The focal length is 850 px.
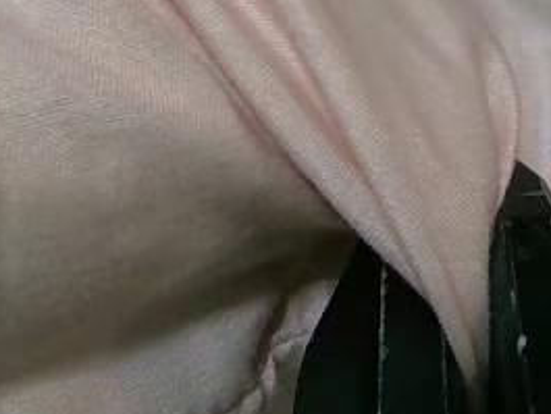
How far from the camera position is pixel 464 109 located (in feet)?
0.31

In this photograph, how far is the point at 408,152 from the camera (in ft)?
0.27

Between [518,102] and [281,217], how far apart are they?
41 mm

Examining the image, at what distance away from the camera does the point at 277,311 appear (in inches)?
3.76

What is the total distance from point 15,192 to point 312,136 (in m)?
0.03

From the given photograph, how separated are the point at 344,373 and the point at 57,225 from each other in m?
0.03

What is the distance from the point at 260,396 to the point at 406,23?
0.144 feet

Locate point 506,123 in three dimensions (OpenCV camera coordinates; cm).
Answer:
(2.9, -1.0, 10.3)

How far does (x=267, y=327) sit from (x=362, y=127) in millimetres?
27

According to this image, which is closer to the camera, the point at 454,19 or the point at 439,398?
the point at 439,398

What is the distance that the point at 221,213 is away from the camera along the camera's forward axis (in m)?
0.08

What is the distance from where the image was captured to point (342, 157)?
7.9cm

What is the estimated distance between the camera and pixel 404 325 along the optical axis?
0.252ft

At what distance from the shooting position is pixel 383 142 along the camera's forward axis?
7.9cm

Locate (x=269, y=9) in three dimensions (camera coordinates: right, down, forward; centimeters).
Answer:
(-0.1, -2.0, 8.7)

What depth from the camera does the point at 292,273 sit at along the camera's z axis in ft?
0.31

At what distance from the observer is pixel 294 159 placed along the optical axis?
0.08 m

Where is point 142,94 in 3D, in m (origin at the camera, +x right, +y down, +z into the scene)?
(-0.012, -0.010, 0.078)
